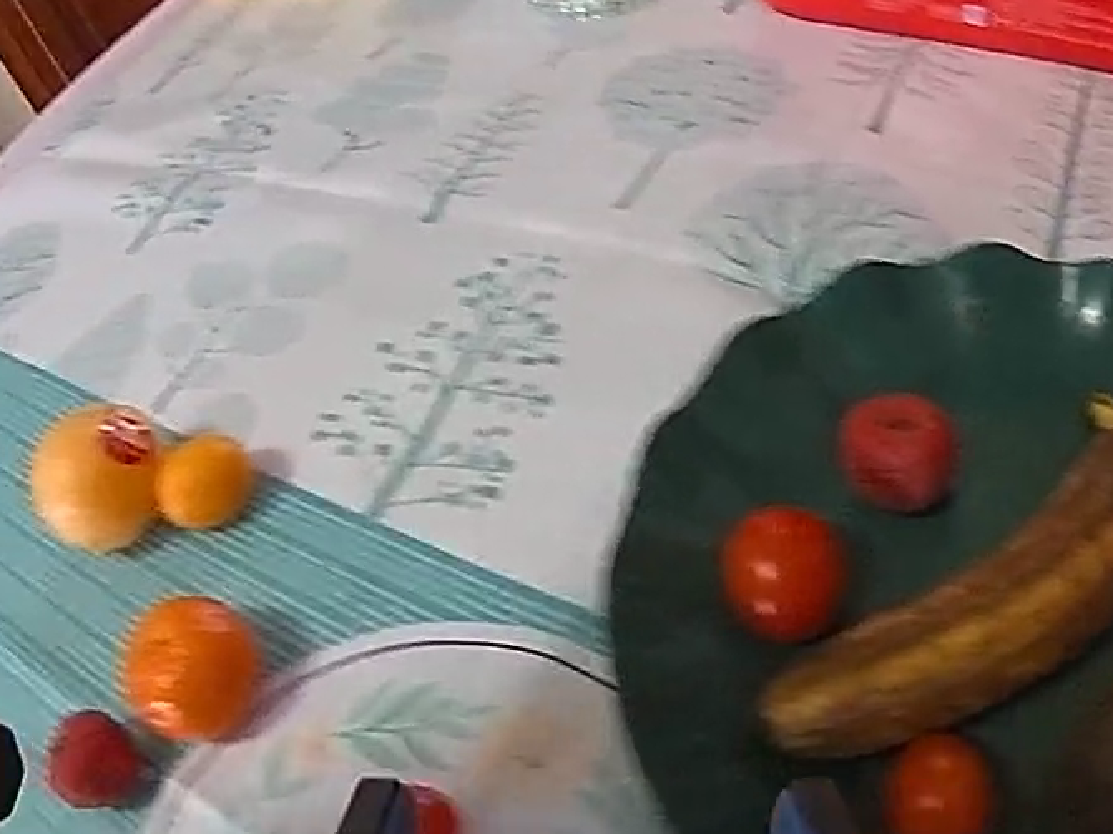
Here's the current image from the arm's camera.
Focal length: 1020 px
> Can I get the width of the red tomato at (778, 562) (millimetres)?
34 mm
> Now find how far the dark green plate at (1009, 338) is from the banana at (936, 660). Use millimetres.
132 mm
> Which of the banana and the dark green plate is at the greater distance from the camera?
the dark green plate
